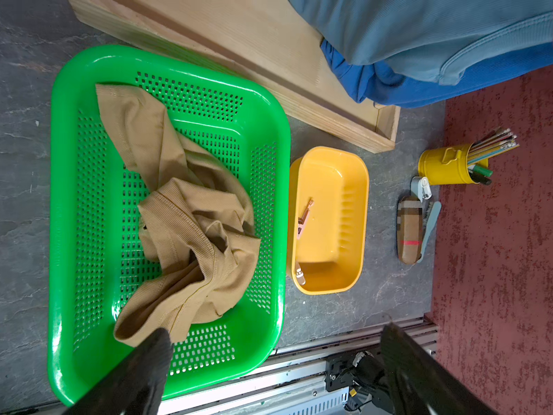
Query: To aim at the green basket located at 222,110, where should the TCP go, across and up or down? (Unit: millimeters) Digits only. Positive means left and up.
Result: [82, 50]
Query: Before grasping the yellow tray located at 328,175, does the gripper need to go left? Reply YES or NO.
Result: NO
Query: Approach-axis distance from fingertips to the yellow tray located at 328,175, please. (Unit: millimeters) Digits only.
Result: 406
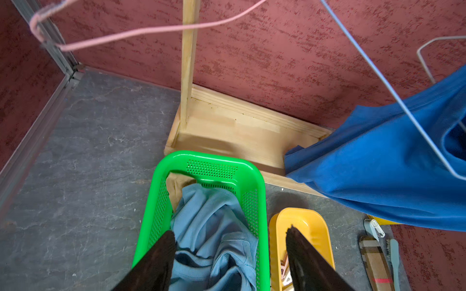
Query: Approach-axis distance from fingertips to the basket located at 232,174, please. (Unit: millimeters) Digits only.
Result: 316
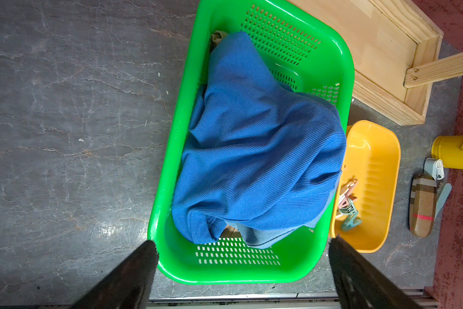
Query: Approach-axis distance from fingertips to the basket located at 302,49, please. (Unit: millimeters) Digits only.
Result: 303
